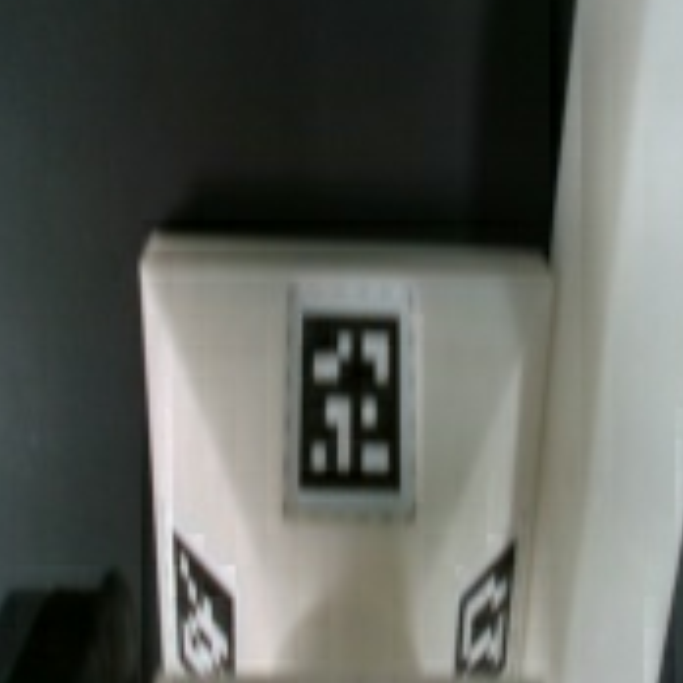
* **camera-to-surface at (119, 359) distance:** 0.142 meters
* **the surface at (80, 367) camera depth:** 0.142 meters
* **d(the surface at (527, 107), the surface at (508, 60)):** 0.007 meters
